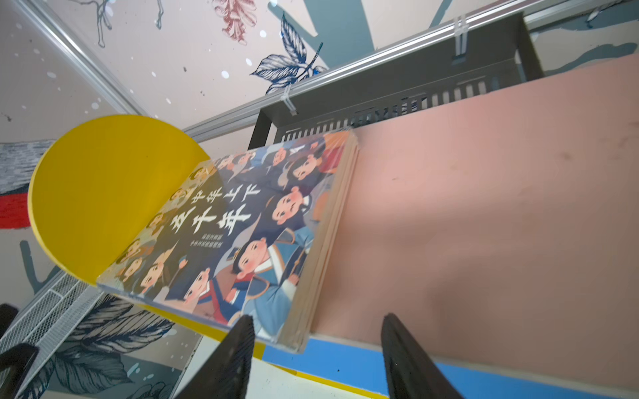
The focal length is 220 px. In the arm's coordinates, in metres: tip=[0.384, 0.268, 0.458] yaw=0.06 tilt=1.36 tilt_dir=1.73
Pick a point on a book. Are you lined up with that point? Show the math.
Book: pixel (229, 252)
Going straight down, the gripper lands at: (349, 354)
Gap right in the picture ≈ -0.074 m
Gap up in the picture ≈ 0.063 m
Picture right, in the arm's axes = (cos(yaw), sin(yaw)) = (cos(0.06), sin(0.06)) = (0.998, 0.060)
Picture up, in the arm's axes = (-sin(yaw), cos(yaw)) = (-0.060, 0.998)
Move = gap right × picture right + gap up × picture up = -0.074 × (0.998, 0.060) + 0.063 × (-0.060, 0.998) = (-0.078, 0.058) m
Target = tip + move = (0.384, 0.268) + (-0.078, 0.058) = (0.306, 0.326) m
Length of the move = √((-0.078)² + 0.058²) = 0.097 m
Lined up (within 0.02 m)? 0.097 ≥ 0.02, so no
